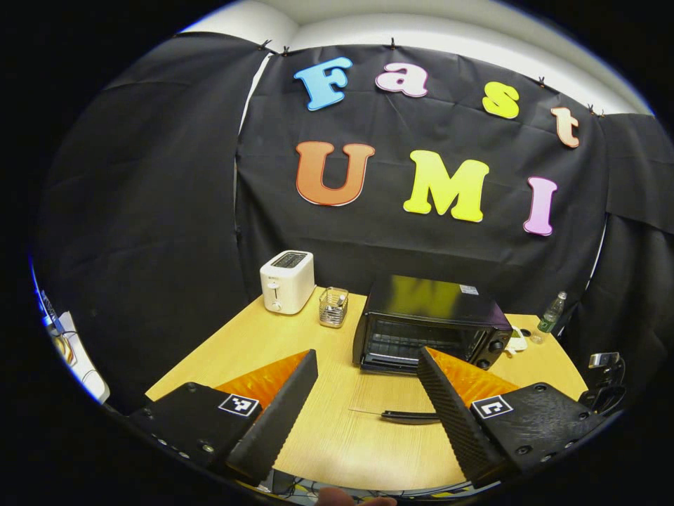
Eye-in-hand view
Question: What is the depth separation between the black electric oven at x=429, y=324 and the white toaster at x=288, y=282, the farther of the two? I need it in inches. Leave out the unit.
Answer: 9.3

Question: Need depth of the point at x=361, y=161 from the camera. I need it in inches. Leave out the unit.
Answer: 30.8

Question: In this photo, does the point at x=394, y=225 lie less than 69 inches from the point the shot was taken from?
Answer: Yes.

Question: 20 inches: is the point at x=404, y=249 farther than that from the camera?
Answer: Yes.

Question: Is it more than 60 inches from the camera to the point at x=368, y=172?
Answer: No.

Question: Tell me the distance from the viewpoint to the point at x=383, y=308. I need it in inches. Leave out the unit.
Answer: 15.7

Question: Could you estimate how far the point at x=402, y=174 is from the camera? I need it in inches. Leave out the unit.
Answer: 30.3

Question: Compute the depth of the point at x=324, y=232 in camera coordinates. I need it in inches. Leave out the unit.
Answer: 33.7

